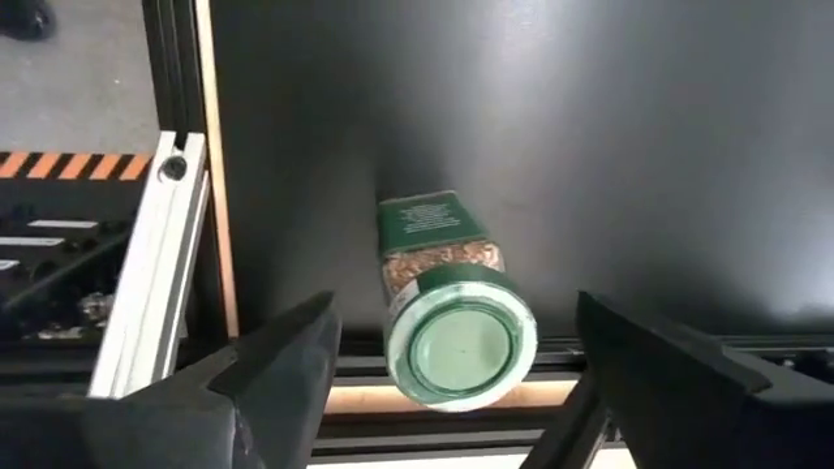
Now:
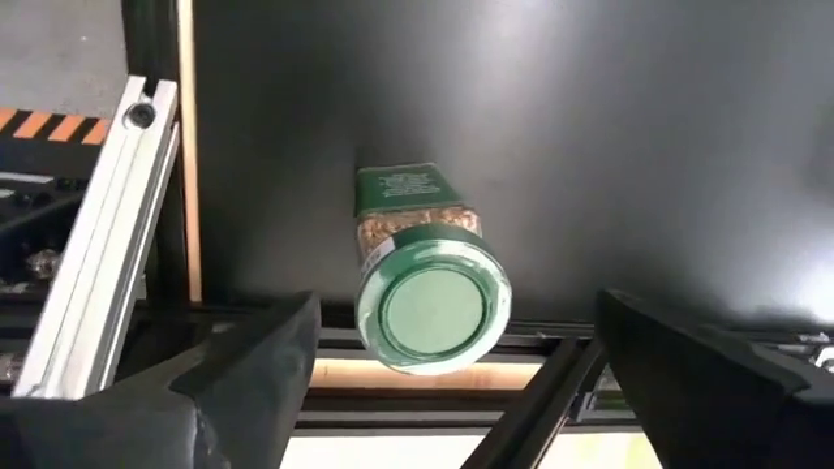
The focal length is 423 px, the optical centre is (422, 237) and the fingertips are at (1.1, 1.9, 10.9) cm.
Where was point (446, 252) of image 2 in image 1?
[469, 293]
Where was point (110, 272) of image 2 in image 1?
[156, 312]
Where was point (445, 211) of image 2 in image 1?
[466, 247]
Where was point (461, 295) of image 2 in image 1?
[487, 332]
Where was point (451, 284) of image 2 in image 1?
[476, 323]
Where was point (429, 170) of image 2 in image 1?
[448, 199]
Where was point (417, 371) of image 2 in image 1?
[449, 408]
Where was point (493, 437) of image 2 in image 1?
[535, 455]
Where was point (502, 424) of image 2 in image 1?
[543, 442]
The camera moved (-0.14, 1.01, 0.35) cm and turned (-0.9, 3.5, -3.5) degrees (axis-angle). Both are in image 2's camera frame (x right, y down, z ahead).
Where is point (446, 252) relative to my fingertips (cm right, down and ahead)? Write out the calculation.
Match in image 1: (469, 293)
Lens distortion: small
Corrected for the turn = (469, 293) rotated by (0.9, -3.5, 3.5) degrees = (440, 288)
Parallax in y = 288 − 252 = 36 px
Pixels from centre = 288 − 237 = 51 px
Depth = (focal length × move down − pixels from centre × move ahead) / parallax = (423 × 1.01 − 51 × 0.35) / 36 = (427.23 − 17.85) / 36 = 409.38 / 36 = 11.4 cm
Right of the camera = (x − centre x) × depth / focal length = (446 − 422) × 11.4 / 423 = 0.6 cm
Down from the camera = (y − centre y) × depth / focal length = (252 − 237) × 11.4 / 423 = 0.4 cm
Offset = (right, down, depth) − fingertips = (0.6, 0.4, 11.4) − (1.1, 1.9, 10.9) = (-0.5, -1.5, 0.5) cm
Between the fingers? maybe
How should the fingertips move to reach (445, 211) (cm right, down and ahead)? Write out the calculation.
Match in image 1: (466, 247)
Lens distortion: small
Corrected for the turn = (466, 247) rotated by (0.9, -3.5, 3.5) degrees = (440, 242)
Parallax in y = 242 − 211 = 31 px
Pixels from centre = 242 − 237 = 5 px
Depth = (focal length × move down − pixels from centre × move ahead) / parallax = (423 × 1.01 − 5 × 0.35) / 31 = (427.23 − 1.75) / 31 = 425.48 / 31 = 13.7 cm
Right of the camera = (x − centre x) × depth / focal length = (445 − 422) × 13.7 / 423 = 0.7 cm
Down from the camera = (y − centre y) × depth / focal length = (211 − 237) × 13.7 / 423 = -0.8 cm
Offset = (right, down, depth) − fingertips = (0.7, -0.8, 13.7) − (1.1, 1.9, 10.9) = (-0.4, -2.7, 2.8) cm
Between the fingers? no
